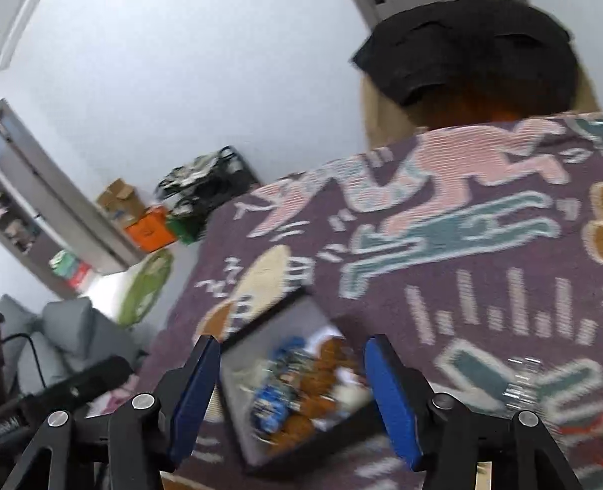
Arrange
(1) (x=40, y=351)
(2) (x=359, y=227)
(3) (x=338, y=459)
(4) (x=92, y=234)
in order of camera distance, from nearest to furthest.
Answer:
1. (3) (x=338, y=459)
2. (2) (x=359, y=227)
3. (1) (x=40, y=351)
4. (4) (x=92, y=234)

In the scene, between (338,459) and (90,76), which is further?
(90,76)

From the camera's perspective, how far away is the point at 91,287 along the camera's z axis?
2934mm

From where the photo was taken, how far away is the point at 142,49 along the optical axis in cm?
139.9

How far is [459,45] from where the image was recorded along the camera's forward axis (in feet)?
1.440

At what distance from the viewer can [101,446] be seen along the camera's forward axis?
0.056 metres

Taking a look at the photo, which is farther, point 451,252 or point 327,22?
point 327,22

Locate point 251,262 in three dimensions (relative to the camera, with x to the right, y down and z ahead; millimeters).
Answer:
(-65, 23, 405)

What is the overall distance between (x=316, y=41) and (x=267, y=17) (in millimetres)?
280

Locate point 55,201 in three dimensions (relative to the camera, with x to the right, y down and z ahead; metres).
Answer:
(-2.192, -0.427, 2.095)

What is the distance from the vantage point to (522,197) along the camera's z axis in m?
0.262

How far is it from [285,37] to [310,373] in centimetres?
160.9

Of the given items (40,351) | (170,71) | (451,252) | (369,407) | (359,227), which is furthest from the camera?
(170,71)

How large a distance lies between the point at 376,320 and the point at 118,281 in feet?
9.760

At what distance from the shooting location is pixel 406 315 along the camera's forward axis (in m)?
0.247

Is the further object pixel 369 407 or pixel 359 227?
pixel 359 227

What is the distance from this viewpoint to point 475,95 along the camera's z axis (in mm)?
480

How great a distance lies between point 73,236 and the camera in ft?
7.994

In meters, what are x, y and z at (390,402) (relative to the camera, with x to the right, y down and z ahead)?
(0.028, 0.049, 0.085)

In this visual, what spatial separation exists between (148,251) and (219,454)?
272.0cm

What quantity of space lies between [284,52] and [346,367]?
5.317ft

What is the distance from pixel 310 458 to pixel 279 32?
1677mm

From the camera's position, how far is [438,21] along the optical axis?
0.440 metres
